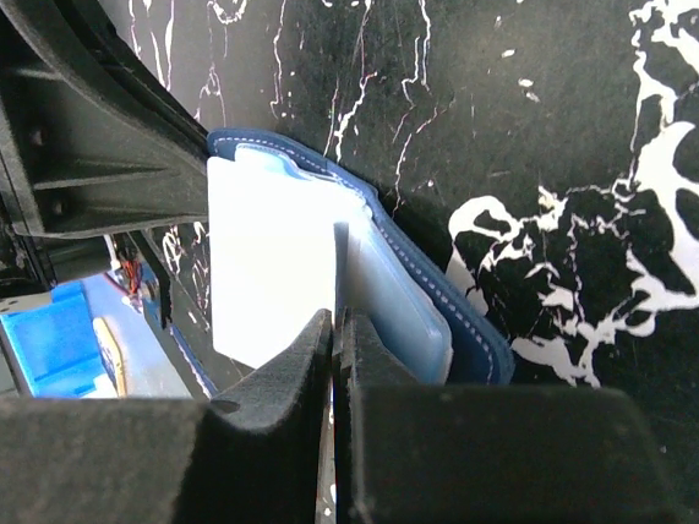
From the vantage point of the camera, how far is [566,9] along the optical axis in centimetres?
9.3

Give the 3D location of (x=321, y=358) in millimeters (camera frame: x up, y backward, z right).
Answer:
(-22, -110, -6)

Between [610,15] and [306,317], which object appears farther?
[306,317]

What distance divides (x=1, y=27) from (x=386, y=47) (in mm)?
111

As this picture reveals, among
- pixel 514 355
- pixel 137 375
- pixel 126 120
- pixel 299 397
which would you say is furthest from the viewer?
pixel 137 375

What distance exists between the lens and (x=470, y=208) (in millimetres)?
127

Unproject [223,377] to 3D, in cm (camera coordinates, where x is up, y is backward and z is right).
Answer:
(-8.2, -34.4, -8.9)

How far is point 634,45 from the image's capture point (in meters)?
0.086

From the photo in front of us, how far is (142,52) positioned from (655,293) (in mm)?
278

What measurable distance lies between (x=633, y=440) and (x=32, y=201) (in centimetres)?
19.3

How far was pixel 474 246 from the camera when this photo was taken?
13.0 centimetres

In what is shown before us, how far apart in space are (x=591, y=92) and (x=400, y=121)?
0.179 feet

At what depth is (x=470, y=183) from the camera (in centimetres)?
12.4

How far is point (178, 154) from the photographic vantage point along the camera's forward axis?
17.9 centimetres

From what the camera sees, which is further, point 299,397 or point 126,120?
point 126,120

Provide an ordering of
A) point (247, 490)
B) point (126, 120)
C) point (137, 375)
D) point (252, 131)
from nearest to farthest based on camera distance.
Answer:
point (247, 490), point (126, 120), point (252, 131), point (137, 375)

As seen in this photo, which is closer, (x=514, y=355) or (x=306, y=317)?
(x=514, y=355)

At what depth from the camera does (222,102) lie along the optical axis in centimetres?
21.4

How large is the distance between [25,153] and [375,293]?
0.410 feet

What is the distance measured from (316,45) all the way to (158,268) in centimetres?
27.9

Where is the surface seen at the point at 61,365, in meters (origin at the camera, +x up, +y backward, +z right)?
(-0.166, -0.779, -0.461)

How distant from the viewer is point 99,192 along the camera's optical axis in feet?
0.620

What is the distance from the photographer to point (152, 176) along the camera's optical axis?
0.184m
